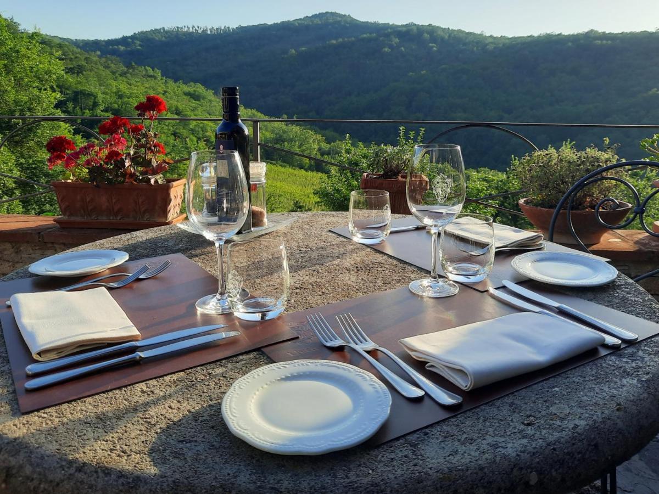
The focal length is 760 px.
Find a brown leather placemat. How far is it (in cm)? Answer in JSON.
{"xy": [421, 254], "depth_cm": 111.2}
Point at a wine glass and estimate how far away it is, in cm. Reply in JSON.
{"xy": [217, 209], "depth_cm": 86.1}
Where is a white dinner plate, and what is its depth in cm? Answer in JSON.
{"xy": [306, 406], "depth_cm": 67.5}
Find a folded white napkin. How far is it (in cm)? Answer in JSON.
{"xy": [498, 348], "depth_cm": 75.5}
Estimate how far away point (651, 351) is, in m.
0.771
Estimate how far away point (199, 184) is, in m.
0.854
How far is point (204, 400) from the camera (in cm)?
69.9
